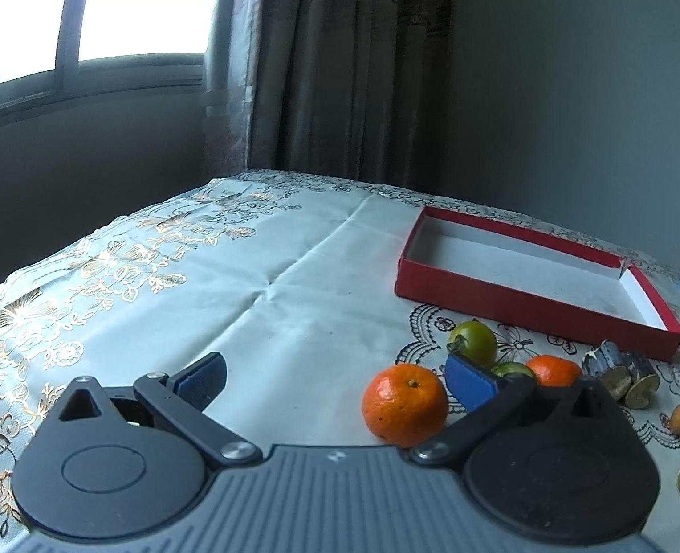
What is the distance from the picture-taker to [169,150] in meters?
0.70

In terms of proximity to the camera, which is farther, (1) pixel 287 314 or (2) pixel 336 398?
(1) pixel 287 314

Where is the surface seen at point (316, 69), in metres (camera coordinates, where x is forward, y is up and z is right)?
(0.670, 0.486, -0.053)

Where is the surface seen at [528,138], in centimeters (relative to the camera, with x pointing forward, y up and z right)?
(99.1, 49.9, 68.6)

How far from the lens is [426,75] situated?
1048 mm

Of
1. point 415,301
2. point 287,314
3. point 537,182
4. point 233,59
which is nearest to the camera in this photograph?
point 287,314

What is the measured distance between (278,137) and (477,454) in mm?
770

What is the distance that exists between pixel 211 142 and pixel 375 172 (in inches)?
19.61

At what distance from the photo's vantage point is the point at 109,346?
18.9 cm

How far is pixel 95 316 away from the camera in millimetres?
212

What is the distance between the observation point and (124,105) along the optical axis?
0.57 m

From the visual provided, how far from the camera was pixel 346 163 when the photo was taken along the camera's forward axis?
884mm

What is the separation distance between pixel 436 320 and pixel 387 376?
0.11 m

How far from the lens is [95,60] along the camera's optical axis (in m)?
0.47

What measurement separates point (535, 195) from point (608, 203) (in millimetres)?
295

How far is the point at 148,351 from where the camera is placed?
19.2 centimetres

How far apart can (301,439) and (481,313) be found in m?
0.18

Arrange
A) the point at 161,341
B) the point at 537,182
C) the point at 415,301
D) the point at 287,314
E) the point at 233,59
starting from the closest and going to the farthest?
1. the point at 161,341
2. the point at 287,314
3. the point at 415,301
4. the point at 233,59
5. the point at 537,182

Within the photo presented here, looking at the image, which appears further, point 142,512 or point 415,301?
point 415,301

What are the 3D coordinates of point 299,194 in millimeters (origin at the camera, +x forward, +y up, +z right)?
(509, 130, -63)

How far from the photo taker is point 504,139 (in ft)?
3.44

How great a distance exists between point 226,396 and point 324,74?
78.2cm

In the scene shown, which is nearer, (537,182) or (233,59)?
(233,59)
